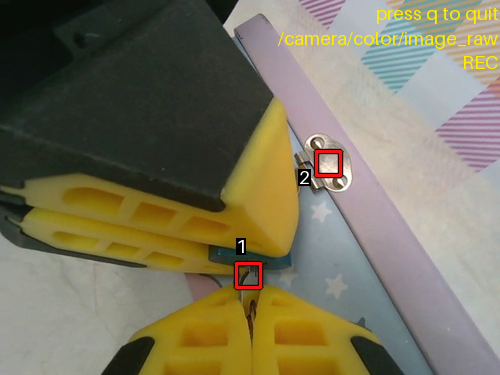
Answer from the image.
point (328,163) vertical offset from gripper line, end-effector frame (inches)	up: 1.3
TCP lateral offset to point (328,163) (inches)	right: 1.1
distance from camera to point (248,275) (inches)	3.7
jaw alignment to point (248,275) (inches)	left: 0.0, up: 0.3
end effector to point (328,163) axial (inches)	1.3
